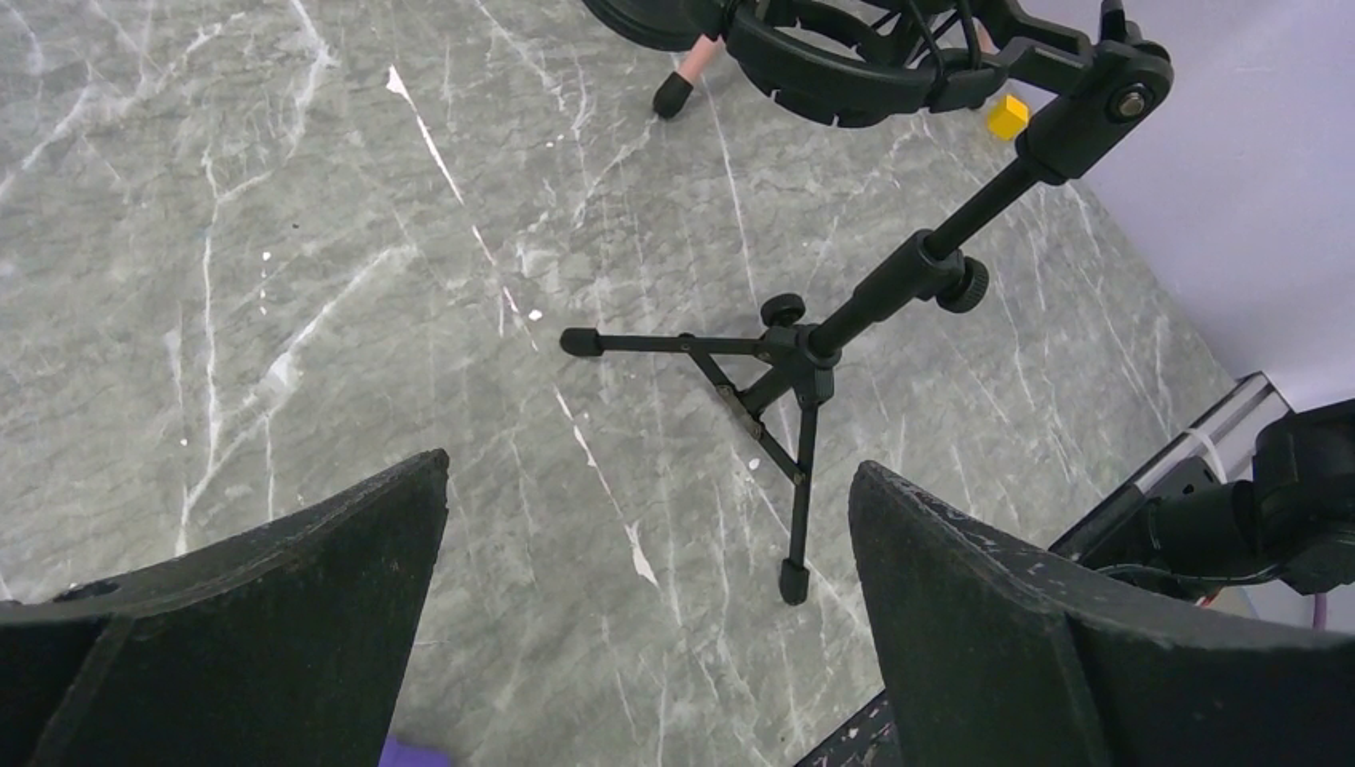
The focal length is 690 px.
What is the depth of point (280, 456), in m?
0.289
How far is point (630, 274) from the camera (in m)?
0.403
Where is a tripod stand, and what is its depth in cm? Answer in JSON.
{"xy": [1088, 119], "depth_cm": 19.3}
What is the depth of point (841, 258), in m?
0.481
